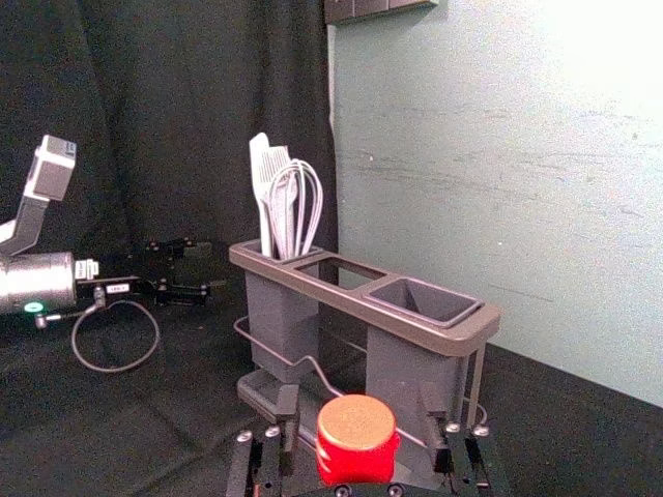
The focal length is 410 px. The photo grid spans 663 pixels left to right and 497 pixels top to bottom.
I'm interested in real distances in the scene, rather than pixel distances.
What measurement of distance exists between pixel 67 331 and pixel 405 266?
689mm

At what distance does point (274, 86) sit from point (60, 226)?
1.727 feet

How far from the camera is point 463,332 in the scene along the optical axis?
231 mm

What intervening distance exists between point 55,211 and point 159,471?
2.006 feet

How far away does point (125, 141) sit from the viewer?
0.806 m

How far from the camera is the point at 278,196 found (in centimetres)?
36.5

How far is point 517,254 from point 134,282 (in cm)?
66.7

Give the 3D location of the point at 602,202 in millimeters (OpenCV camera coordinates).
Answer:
(447, -78, 665)

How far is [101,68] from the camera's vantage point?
74.0cm

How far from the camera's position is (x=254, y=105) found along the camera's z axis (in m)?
0.915

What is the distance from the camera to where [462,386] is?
0.270 metres

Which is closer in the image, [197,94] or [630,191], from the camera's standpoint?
[630,191]

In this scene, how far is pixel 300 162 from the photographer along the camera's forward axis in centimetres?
33.9

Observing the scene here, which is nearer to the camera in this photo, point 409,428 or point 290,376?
point 409,428

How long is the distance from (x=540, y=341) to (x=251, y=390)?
24.50 inches

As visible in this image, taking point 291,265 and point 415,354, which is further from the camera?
point 291,265

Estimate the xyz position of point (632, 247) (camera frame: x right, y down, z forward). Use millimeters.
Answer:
(487, -2, 652)

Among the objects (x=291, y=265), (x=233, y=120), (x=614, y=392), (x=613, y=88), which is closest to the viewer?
(x=291, y=265)

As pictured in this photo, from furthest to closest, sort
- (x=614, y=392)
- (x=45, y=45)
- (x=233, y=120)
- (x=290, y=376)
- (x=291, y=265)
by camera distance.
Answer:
(x=233, y=120), (x=45, y=45), (x=614, y=392), (x=290, y=376), (x=291, y=265)

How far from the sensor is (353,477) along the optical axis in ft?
0.506

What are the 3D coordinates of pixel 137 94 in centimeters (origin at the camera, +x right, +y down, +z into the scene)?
(-37.7, -30.2, 78.8)

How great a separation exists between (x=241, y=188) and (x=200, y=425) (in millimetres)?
657

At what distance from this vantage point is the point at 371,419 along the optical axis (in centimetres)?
15.4
